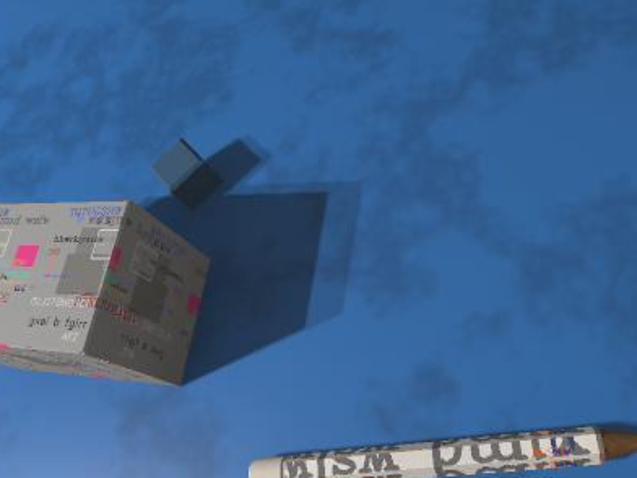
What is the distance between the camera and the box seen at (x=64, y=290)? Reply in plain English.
7.6 inches or so.

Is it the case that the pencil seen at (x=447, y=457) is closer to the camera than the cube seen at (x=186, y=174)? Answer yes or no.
Yes.

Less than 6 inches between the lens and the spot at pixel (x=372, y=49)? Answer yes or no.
No.

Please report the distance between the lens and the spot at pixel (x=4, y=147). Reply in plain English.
Estimated at 13.0 inches.

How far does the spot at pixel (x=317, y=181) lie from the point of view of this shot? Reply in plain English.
Maybe 9.6 inches.

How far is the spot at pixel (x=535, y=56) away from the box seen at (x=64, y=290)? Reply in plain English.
About 7.9 inches apart.

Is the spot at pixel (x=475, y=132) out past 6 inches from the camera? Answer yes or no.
Yes.

